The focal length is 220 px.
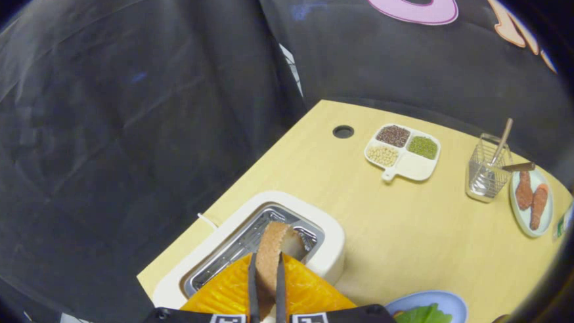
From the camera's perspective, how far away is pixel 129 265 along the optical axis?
0.546 meters

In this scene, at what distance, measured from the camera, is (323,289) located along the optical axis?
9.0 centimetres

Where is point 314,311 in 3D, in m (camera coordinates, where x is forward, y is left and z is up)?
(0.070, -0.014, -0.073)

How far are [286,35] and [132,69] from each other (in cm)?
49.6

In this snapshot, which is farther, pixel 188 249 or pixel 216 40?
pixel 216 40

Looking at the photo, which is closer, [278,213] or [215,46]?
[278,213]

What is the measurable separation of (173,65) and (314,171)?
19.90 inches

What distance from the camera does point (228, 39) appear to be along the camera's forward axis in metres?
0.558

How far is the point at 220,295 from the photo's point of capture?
80 mm

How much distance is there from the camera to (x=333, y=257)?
0.152 m

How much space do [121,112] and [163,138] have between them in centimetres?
15.6

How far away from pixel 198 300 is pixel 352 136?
50.5 cm

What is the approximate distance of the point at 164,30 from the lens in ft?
1.392

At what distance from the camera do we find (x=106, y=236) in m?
0.474

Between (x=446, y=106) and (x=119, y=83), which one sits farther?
(x=446, y=106)

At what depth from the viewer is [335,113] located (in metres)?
0.606

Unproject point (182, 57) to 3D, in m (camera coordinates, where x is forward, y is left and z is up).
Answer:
(0.497, 0.291, 0.350)

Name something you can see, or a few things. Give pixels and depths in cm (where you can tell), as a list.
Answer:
- white toaster [331, 243]: 16.1 cm
- light wooden table [395, 237]: 29.8 cm
- stick [503, 139]
- blue plate [451, 302]
